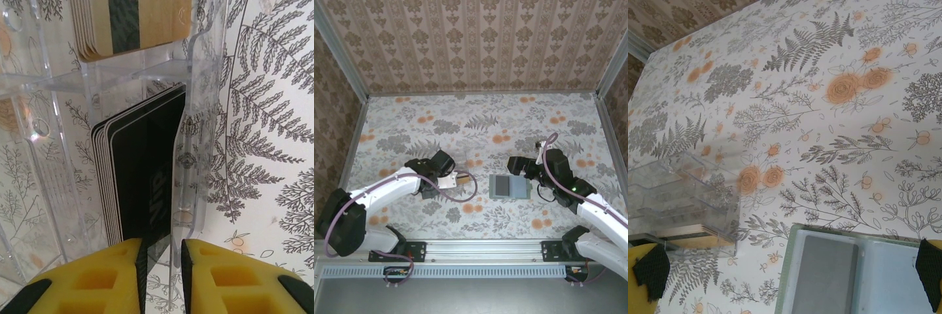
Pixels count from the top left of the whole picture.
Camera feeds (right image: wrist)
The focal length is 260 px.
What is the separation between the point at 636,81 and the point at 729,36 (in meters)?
0.424

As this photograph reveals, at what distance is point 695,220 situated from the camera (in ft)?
1.012

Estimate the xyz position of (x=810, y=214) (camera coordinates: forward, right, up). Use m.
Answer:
(0.279, 0.028, -0.063)

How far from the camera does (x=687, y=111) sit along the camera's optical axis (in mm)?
509

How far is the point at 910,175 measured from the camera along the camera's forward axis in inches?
9.40

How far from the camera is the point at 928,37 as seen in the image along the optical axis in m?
0.284

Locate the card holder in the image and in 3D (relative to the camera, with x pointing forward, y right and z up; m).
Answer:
(886,275), at (0.210, 0.085, -0.098)

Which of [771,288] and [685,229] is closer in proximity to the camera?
[771,288]

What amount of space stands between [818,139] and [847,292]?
16.9cm

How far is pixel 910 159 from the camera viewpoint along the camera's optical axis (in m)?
0.244

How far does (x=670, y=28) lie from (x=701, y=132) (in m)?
0.437

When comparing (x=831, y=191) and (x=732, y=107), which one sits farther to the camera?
(x=732, y=107)

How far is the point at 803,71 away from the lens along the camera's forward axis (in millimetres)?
373

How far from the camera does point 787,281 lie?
0.254 m

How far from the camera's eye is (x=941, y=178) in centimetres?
22.3

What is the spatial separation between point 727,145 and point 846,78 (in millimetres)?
203

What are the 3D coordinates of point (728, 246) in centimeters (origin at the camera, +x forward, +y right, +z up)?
(32.0, -7.1, -11.2)

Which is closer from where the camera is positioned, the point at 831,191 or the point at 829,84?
the point at 831,191
